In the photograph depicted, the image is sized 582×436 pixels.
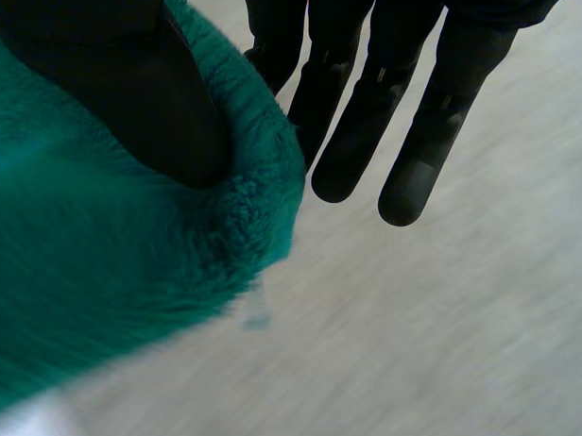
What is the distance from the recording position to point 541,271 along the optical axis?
0.476 meters

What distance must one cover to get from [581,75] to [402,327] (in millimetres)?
411

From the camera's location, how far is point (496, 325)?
0.473m

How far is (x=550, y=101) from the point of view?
493 mm

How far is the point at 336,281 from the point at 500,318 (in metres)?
0.211

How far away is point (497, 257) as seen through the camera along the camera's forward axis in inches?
18.86

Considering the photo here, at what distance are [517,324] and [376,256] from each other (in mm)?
195

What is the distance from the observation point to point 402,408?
46.7 centimetres

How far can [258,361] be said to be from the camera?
0.478m

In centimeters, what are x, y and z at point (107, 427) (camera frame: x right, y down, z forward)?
(-23.3, 26.7, 46.7)

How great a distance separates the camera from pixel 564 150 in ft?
1.596

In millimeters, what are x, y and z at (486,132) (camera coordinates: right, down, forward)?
(257, -113, 491)

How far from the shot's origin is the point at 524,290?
475mm

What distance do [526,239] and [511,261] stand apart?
3.5 centimetres

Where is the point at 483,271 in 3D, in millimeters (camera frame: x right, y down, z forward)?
(246, 68, 478)

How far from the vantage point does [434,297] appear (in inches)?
18.80

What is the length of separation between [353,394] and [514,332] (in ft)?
0.711

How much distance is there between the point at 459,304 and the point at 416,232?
106 millimetres
